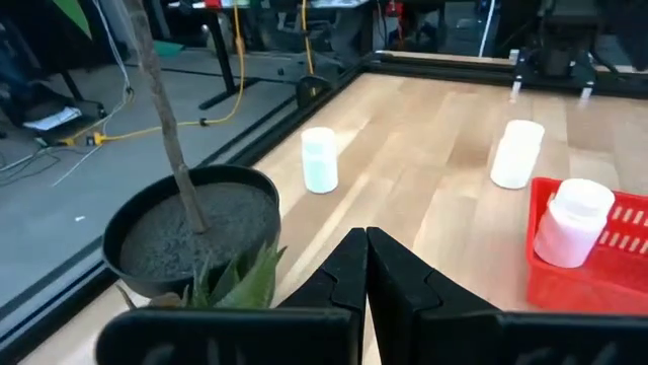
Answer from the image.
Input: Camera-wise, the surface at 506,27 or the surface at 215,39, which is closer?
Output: The surface at 506,27
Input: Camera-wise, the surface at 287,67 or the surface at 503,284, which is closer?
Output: The surface at 503,284
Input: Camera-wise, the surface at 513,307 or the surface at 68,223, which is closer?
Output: The surface at 513,307
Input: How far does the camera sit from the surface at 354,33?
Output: Roughly 2.12 m
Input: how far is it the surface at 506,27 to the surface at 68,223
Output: Roughly 1.96 m
